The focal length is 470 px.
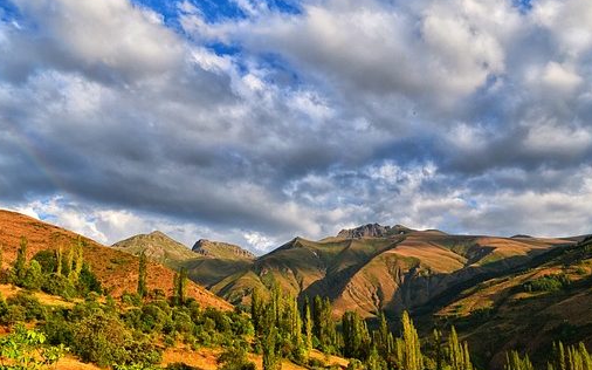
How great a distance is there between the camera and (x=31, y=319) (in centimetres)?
6301

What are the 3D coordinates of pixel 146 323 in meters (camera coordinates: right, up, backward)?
(-23.37, -21.85, -75.46)

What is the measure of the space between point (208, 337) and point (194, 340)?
3.47 m

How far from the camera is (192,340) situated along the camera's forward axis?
76.7 m

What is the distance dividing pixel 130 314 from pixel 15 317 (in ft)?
60.9

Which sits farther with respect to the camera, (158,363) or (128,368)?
(158,363)

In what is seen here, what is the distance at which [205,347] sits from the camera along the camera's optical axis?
77.4 meters

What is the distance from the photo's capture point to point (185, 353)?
7157cm

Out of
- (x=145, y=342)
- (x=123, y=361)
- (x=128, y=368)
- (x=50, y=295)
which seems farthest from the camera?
(x=50, y=295)

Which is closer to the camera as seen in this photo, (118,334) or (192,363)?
(118,334)

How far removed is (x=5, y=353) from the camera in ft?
35.5

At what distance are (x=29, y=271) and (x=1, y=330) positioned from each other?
2447cm

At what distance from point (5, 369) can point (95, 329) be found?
48280 mm

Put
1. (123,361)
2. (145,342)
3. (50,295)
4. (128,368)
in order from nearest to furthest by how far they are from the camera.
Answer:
(128,368)
(123,361)
(145,342)
(50,295)

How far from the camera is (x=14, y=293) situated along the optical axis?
71.6m

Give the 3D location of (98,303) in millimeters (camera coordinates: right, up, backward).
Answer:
(-31474, -19042, -77307)

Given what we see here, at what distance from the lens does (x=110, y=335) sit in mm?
55099

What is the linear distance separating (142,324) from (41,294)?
18.0 m

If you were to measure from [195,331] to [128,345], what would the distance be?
2425cm

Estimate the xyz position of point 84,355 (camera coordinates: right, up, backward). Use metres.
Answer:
(-22.23, -18.00, -51.07)

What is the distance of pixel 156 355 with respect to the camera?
60.0 metres

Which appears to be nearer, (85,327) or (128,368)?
(128,368)

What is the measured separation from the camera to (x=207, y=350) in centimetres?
7636
